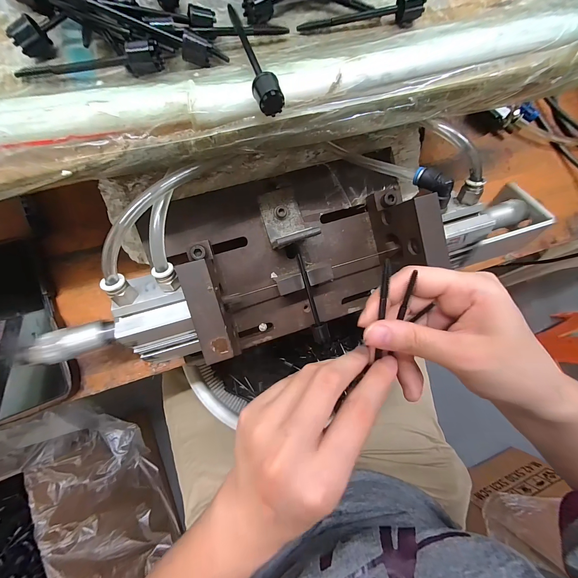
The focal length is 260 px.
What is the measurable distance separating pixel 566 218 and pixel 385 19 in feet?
1.097

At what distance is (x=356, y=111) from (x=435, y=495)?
454 millimetres

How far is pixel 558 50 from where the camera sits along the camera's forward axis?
0.610ft

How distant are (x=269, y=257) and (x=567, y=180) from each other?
0.410 m

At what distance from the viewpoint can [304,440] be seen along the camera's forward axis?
0.414 feet

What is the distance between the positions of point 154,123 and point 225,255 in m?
0.113

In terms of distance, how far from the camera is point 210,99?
148 millimetres

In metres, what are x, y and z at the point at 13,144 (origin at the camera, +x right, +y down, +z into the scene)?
(-0.147, -0.077, 0.140)

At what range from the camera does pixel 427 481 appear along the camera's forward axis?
355mm

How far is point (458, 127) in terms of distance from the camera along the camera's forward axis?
1.124 feet

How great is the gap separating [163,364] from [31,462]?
453mm

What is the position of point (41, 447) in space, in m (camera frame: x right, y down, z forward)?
(-0.460, 0.296, 0.488)

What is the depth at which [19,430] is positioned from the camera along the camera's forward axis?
1.569 ft

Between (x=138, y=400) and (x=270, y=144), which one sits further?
(x=138, y=400)

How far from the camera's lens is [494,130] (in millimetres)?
345

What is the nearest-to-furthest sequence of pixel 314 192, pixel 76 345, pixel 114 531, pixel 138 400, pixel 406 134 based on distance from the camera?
1. pixel 76 345
2. pixel 314 192
3. pixel 406 134
4. pixel 114 531
5. pixel 138 400

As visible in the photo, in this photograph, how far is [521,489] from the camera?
799 mm

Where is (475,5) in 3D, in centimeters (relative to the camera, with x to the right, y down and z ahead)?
(13.9, -21.1, 19.6)

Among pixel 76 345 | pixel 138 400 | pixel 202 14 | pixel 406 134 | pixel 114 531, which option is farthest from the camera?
pixel 138 400

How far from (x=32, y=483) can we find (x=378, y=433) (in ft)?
1.945

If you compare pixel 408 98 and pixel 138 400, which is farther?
pixel 138 400

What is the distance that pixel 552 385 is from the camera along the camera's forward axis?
0.151 meters

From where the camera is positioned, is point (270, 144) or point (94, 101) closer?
point (94, 101)
